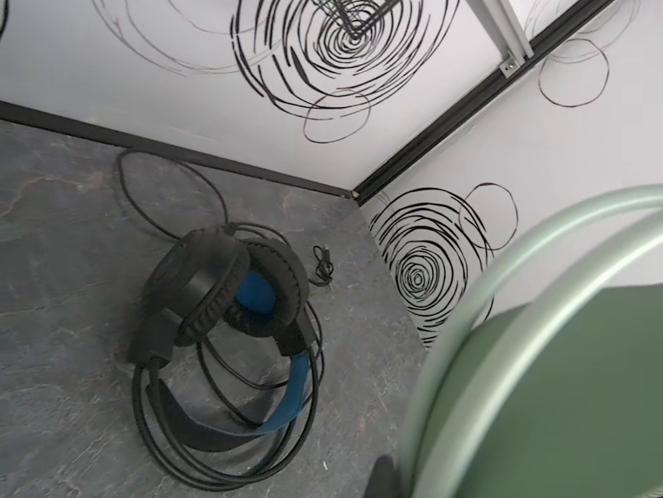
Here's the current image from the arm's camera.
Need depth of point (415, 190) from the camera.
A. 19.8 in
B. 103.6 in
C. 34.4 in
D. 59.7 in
C
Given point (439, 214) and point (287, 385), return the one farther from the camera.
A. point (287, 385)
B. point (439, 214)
B
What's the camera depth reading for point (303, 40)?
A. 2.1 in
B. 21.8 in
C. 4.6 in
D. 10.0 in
B
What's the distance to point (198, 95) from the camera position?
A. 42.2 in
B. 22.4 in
B
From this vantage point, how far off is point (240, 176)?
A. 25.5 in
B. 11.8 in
A
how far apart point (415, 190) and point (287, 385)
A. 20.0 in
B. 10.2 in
A
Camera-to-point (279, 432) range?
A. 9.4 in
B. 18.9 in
B
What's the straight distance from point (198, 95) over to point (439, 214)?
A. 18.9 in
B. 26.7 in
A
